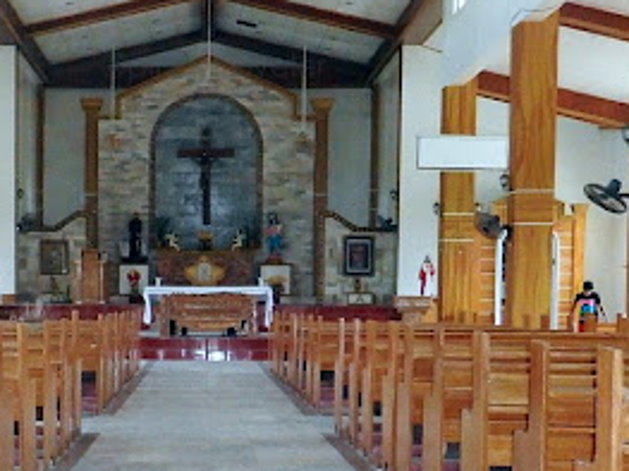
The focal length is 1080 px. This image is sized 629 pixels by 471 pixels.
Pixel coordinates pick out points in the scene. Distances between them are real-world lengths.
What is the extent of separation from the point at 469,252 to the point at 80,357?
932 centimetres

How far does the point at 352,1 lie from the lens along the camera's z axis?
18105 mm

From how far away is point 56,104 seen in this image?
22.7 metres

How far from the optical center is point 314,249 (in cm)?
2272

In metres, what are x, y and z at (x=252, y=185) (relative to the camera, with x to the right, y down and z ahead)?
(-1.34, -1.07, 23.18)

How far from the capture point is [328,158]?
23.3 metres

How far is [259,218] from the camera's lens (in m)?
23.0

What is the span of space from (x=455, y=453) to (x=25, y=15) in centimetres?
1418

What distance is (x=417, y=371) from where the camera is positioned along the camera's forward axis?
559 cm

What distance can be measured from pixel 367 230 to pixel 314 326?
503 inches

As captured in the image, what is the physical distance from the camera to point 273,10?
63.7 ft

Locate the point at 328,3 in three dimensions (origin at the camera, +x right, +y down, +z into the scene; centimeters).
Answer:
(22, -393, 1853)

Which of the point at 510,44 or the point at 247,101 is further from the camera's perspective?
the point at 247,101

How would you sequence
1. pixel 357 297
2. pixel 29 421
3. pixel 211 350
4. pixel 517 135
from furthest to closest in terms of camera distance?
1. pixel 357 297
2. pixel 211 350
3. pixel 517 135
4. pixel 29 421

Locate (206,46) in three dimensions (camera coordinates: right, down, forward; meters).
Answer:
(-2.33, -4.10, 23.32)

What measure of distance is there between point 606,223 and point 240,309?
859cm

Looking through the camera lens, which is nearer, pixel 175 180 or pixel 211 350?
pixel 211 350

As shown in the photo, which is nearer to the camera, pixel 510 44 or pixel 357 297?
pixel 510 44

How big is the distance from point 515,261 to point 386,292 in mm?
10363

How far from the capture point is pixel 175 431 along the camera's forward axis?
23.6 feet

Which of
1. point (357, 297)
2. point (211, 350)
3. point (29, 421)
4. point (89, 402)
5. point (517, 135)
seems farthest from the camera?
point (357, 297)

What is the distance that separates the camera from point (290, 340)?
36.8 ft

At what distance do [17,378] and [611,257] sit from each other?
59.3ft
